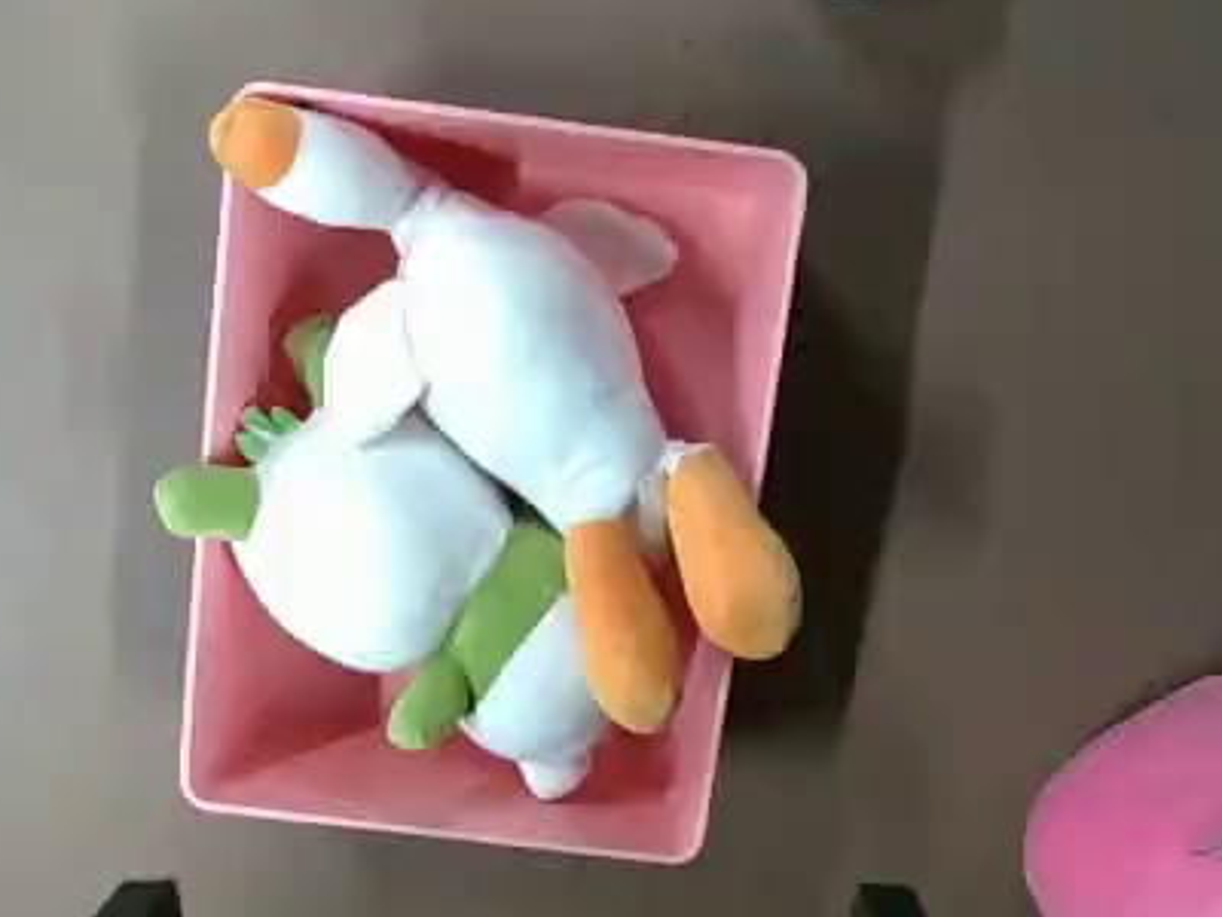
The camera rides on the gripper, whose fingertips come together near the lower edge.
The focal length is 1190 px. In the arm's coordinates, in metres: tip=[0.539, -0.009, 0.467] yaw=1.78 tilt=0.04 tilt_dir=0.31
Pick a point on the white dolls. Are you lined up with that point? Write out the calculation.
White dolls: pixel (499, 343)
Where the gripper would land: (570, 484)
Offset right in the picture ≈ -0.028 m
Offset up in the picture ≈ 0.060 m
Picture right, in the arm's axes = (cos(yaw), sin(yaw)) = (cos(1.78), sin(1.78)) = (-0.208, 0.978)
Picture up, in the arm's axes = (-sin(yaw), cos(yaw)) = (-0.978, -0.208)
Move = offset right × picture right + offset up × picture up = -0.028 × (-0.208, 0.978) + 0.060 × (-0.978, -0.208) = (-0.053, -0.040) m
New position = tip + move = (0.539, -0.009) + (-0.053, -0.040) = (0.486, -0.049) m
Distance to move = √((-0.053)² + (-0.040)²) = 0.066 m
Lined up (within 0.02 m)? 0.066 ≥ 0.02, so no
